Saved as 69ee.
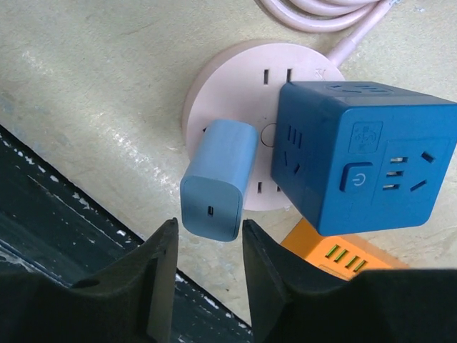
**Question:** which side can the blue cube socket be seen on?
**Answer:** right

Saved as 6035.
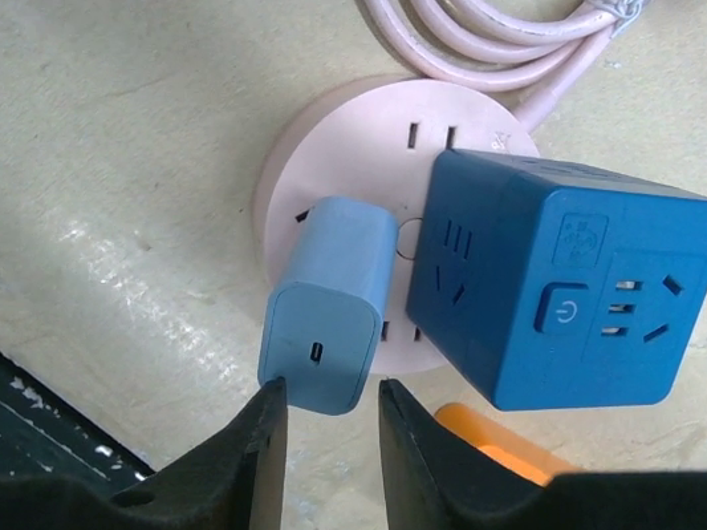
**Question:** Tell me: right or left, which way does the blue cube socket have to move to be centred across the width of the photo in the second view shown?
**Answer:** left

